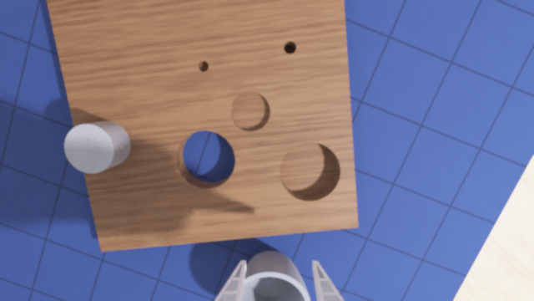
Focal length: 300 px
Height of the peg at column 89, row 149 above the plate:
21 mm
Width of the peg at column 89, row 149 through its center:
30 mm
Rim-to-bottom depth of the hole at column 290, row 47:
12 mm
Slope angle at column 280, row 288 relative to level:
1°
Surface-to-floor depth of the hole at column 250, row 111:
4 mm
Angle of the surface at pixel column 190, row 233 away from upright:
90°
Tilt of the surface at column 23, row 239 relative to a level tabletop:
0°
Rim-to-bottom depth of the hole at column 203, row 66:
6 mm
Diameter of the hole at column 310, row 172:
40 mm
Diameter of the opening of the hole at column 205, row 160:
39 mm
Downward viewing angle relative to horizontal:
80°
